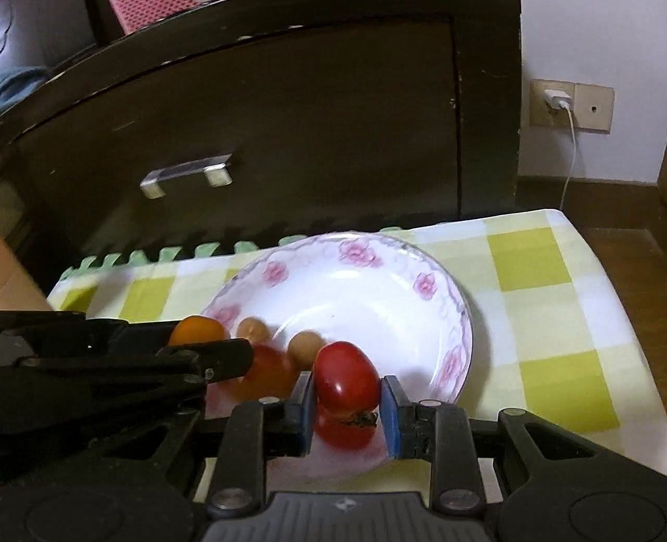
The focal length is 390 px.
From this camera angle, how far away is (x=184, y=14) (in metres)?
0.23

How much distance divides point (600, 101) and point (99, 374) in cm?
80.2

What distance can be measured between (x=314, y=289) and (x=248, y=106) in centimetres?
15.2

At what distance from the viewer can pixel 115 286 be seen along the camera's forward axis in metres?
0.37

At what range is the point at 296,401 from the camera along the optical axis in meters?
0.11

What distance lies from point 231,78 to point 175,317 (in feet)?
0.67

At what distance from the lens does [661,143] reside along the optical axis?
0.55 m

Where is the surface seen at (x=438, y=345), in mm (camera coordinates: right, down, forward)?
(63, 45, 225)

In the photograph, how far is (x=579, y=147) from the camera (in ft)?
2.03

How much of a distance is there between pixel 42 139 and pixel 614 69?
0.87 m

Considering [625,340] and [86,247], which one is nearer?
[625,340]

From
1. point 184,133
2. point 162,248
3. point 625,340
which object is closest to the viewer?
point 625,340

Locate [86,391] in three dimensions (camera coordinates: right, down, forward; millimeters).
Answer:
(-68, 32, 86)

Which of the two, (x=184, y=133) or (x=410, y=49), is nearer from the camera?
(x=410, y=49)

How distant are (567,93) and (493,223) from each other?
1.584ft

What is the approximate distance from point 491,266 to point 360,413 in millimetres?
187

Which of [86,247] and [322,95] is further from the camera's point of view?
[86,247]

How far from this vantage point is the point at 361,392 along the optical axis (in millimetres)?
134

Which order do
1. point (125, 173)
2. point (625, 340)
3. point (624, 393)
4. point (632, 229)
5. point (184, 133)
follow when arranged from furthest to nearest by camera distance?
point (632, 229) → point (125, 173) → point (184, 133) → point (625, 340) → point (624, 393)

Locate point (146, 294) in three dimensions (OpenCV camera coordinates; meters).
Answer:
(-0.185, 0.021, 0.350)

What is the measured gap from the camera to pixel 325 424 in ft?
0.64

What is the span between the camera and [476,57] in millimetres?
225

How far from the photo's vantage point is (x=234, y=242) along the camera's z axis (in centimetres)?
37.7
